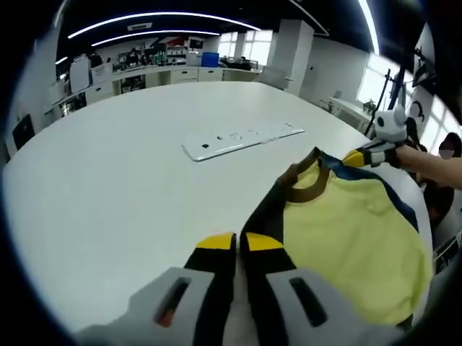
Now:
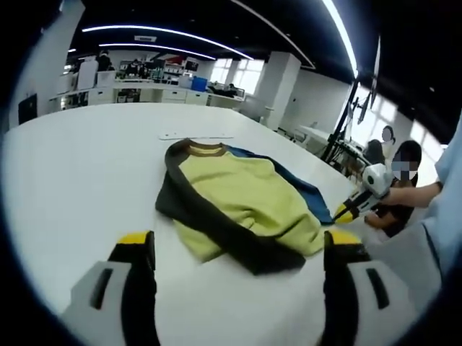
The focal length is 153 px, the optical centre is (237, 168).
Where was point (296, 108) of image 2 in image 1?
[315, 77]
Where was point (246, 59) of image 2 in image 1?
[253, 30]
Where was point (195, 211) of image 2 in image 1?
out of view
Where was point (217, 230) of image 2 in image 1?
out of view
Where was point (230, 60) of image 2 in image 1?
[236, 34]
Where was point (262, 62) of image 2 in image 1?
[270, 32]
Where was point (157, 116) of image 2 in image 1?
[173, 105]
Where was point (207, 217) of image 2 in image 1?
out of view
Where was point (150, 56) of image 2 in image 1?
[149, 43]
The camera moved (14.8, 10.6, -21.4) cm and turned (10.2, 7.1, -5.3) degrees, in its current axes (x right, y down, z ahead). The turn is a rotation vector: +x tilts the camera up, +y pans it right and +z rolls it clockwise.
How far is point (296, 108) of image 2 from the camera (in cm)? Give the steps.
In image 1: (315, 77)
Lens distortion: too large to triangulate
Depth ≈ 465.3 cm
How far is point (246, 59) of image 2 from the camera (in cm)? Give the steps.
In image 1: (253, 30)
Lens distortion: too large to triangulate
Depth ≈ 510.9 cm
